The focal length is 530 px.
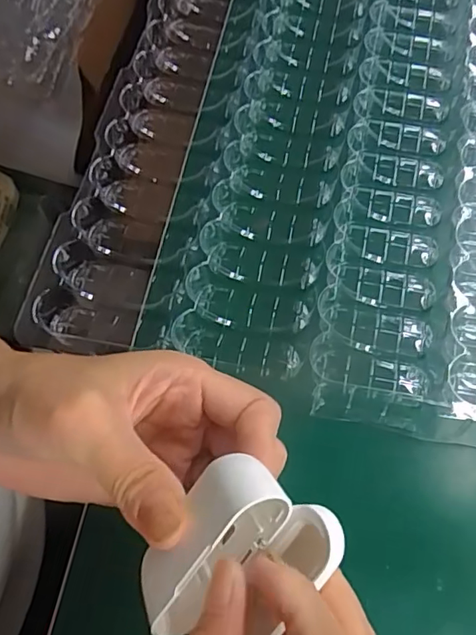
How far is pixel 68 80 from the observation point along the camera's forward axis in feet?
3.07

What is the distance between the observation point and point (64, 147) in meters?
1.00

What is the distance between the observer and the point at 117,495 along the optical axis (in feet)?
0.61

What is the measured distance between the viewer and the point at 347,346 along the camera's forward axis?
303mm

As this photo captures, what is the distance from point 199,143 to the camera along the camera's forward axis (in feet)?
1.21

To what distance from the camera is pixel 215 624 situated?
0.16 m

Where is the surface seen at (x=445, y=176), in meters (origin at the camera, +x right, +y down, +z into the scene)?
(0.147, -0.096, 0.352)

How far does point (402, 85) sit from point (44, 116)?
74.8 cm

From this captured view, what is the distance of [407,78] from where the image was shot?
0.39m

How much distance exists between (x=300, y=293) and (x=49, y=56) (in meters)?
0.69

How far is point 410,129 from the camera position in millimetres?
375

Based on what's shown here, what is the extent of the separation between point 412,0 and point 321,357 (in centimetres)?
32.2

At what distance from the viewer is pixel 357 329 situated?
30.8 centimetres

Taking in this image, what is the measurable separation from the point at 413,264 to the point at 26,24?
0.74m

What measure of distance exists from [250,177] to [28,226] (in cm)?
77.7

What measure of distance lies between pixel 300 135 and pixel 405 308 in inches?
5.74

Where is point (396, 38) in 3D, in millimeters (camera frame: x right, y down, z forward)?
(128, -215, 404)

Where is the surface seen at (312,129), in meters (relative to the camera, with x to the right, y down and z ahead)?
(0.057, -0.131, 0.374)
